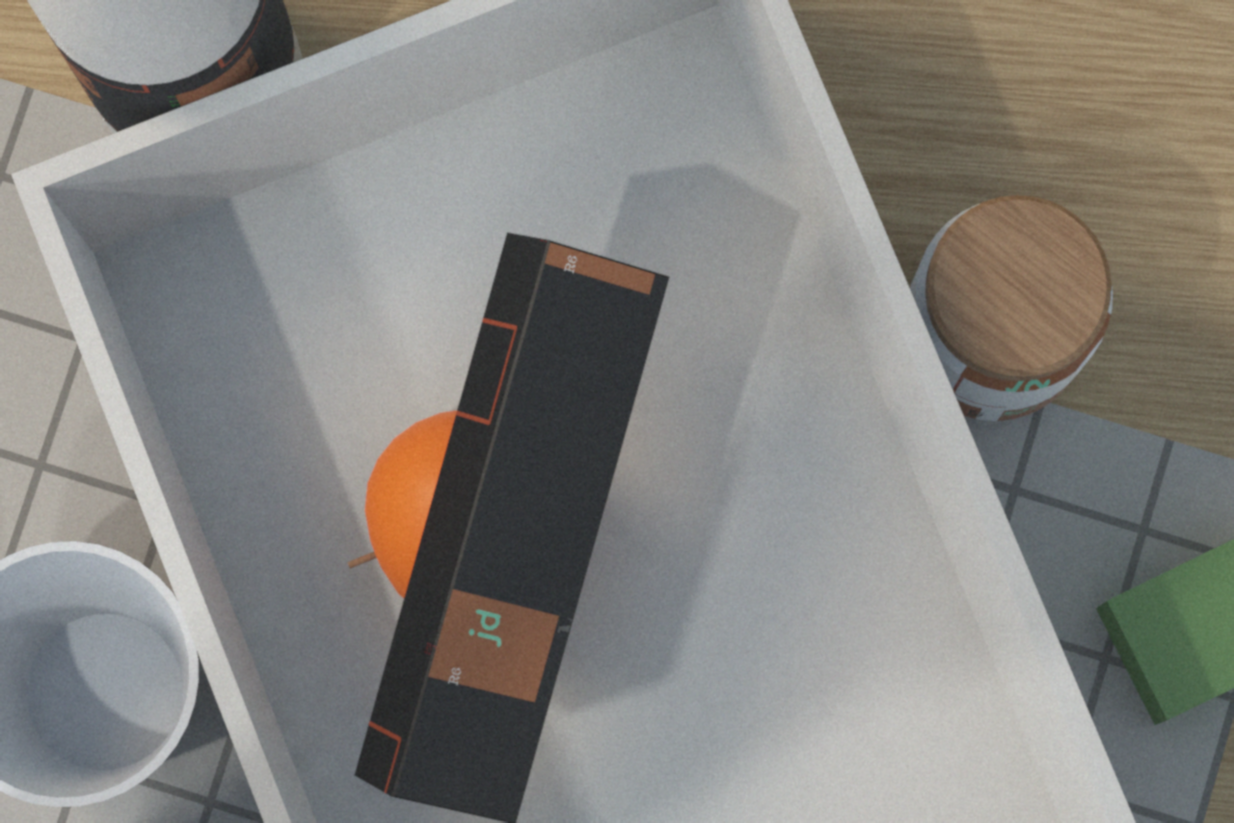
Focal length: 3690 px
**Question:** distance from camera to the jar near (x=1013, y=304) in feet? Digits only.
**Answer:** 4.1

**Question:** how far is it the cup near (x=88, y=674) to the jar near (x=1013, y=304)
(Unit: feet) Digits only.
**Answer:** 1.2

**Question:** From this vantage point, how far off is the box near (x=511, y=528) in feet? Digits only.
**Answer:** 4.0

**Question:** In the actual world, point (x=915, y=687) is how far from the box near (x=511, y=528) in feet? Digits only.
**Answer:** 0.6

